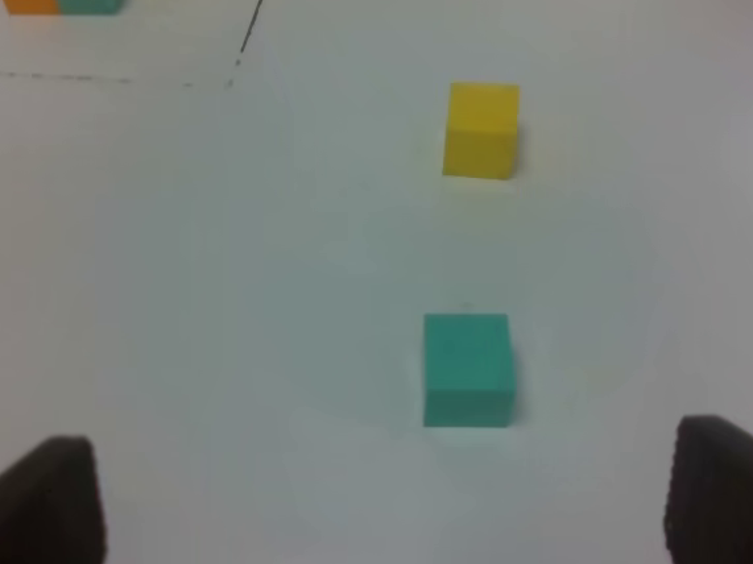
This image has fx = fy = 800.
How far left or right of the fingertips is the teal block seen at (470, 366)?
Right by 5.6 cm

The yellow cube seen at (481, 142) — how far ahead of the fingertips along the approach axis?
Approximately 33.5 cm

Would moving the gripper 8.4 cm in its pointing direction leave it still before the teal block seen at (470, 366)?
Yes

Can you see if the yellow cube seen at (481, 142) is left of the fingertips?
No

